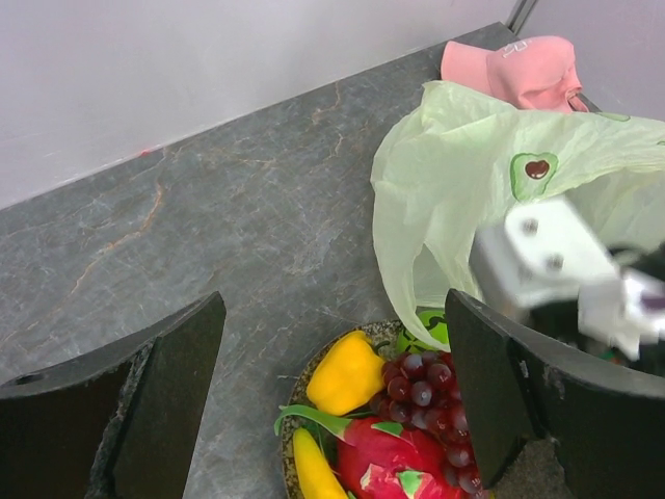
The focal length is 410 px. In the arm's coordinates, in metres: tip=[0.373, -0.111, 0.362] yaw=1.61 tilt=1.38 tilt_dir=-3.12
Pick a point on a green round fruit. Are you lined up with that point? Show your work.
Green round fruit: at (432, 319)
Where the gripper would land if it went straight down: (309, 407)
Gap right in the image ≈ 0.129 m
Gap up in the image ≈ 0.088 m
Image right, in the arm's axes = (cos(yaw), sin(yaw)) = (cos(1.61), sin(1.61)) = (-0.039, 0.999)
Image up, in the arm's axes = (-sin(yaw), cos(yaw)) = (-0.999, -0.039)
Move = gap right × image right + gap up × image up = 0.129 × (-0.039, 0.999) + 0.088 × (-0.999, -0.039) = (-0.093, 0.125) m
Goal = tip + move = (0.373, -0.111) + (-0.093, 0.125) = (0.280, 0.014) m
Distance to move = √((-0.093)² + 0.125²) = 0.156 m
Lined up (within 0.02 m)? 0.156 ≥ 0.02, so no
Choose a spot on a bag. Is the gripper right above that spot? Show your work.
Bag: at (468, 156)
Where the gripper would land if it went straight down: (309, 407)
Gap right in the image ≈ 0.158 m
Gap up in the image ≈ 0.239 m
Image right, in the arm's axes = (cos(yaw), sin(yaw)) = (cos(1.61), sin(1.61)) = (-0.039, 0.999)
Image up, in the arm's axes = (-sin(yaw), cos(yaw)) = (-0.999, -0.039)
Move = gap right × image right + gap up × image up = 0.158 × (-0.039, 0.999) + 0.239 × (-0.999, -0.039) = (-0.245, 0.149) m
Goal = tip + move = (0.373, -0.111) + (-0.245, 0.149) = (0.128, 0.038) m
Distance to move = √((-0.245)² + 0.149²) = 0.287 m
Lined up (within 0.02 m)? 0.287 ≥ 0.02, so no
